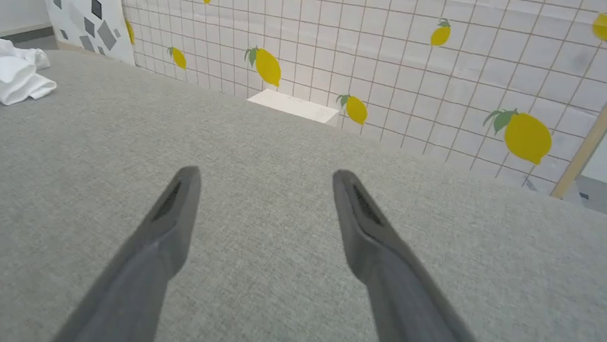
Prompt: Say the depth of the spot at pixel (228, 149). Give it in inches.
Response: 9.7

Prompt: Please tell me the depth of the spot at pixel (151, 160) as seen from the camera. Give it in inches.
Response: 8.8

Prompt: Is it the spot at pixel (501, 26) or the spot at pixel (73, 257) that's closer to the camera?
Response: spot at pixel (73, 257)

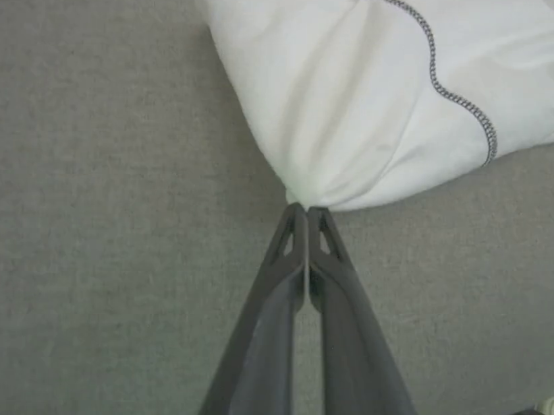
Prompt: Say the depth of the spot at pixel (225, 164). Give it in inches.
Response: 6.4

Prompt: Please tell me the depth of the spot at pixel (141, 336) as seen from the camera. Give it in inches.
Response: 5.5

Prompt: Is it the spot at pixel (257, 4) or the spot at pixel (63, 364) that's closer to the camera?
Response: spot at pixel (63, 364)

